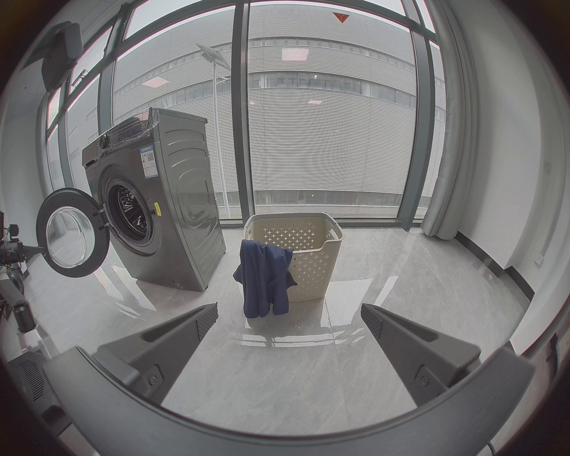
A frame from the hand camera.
From where the picture was taken, the spot at pixel [194, 221] is about 0.645 m away.
From where the picture was taken, the spot at pixel [404, 243] is about 1.096 m away.
From where the picture was taken, the spot at pixel [324, 142] is about 1.084 m away.
From where the picture was taken, the spot at pixel [403, 211] is about 1.307 m away.
From where the picture was taken, the spot at pixel [366, 165] is about 1.168 m away.
